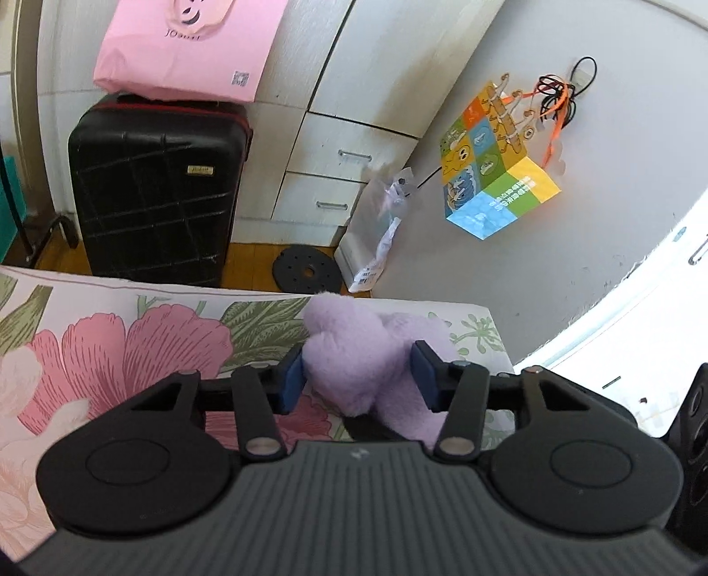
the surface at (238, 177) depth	58.1 centimeters
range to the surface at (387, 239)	92.7 centimeters
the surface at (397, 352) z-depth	14.6 centimeters
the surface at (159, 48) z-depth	38.1 centimeters
